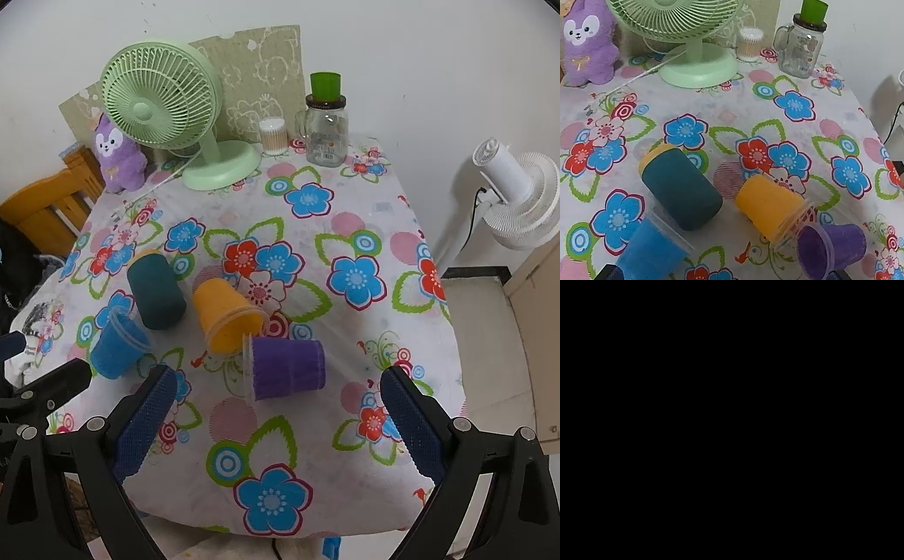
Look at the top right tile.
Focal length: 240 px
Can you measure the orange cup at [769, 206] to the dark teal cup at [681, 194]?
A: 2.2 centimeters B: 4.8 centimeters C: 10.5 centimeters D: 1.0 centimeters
C
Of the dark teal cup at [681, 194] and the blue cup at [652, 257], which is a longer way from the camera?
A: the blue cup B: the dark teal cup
B
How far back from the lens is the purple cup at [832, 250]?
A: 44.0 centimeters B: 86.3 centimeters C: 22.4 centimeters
C
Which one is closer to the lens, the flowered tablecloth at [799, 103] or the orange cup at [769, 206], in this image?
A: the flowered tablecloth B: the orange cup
B
